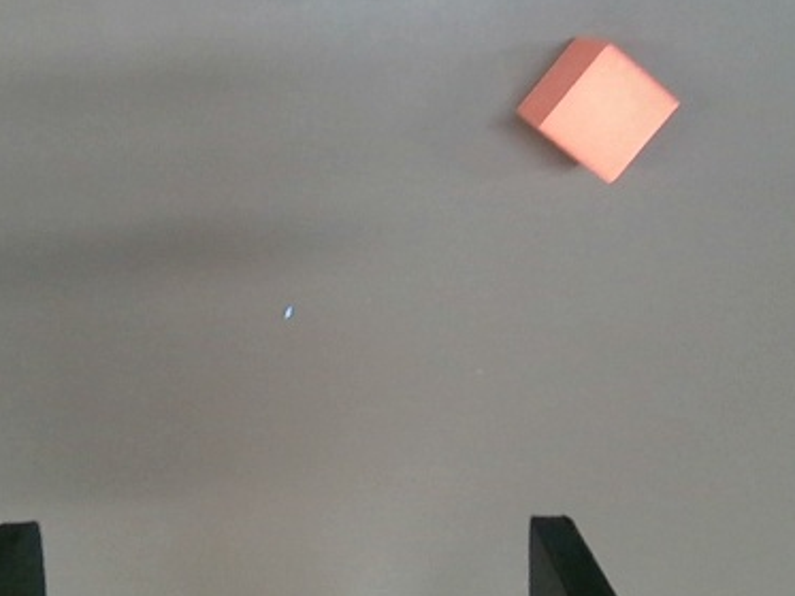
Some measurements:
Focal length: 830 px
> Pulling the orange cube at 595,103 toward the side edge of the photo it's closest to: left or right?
right
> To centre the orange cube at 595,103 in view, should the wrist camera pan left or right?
right
